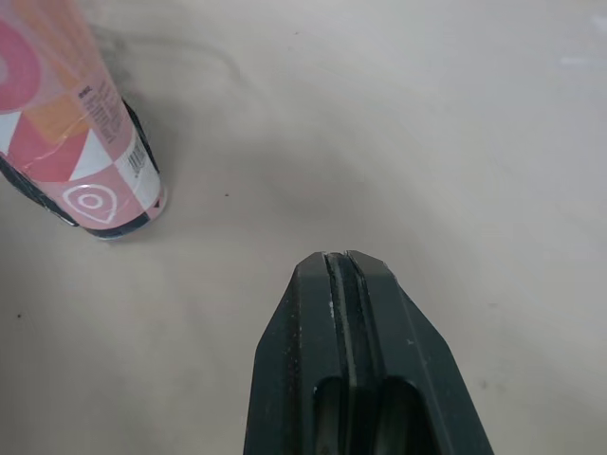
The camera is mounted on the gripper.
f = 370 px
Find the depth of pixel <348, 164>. about 26.2 centimeters
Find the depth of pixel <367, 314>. about 6.8 centimeters
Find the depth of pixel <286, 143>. about 26.9 centimeters
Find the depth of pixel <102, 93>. about 16.4 centimeters
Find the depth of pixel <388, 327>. about 6.4 centimeters
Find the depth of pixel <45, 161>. about 16.3 centimeters
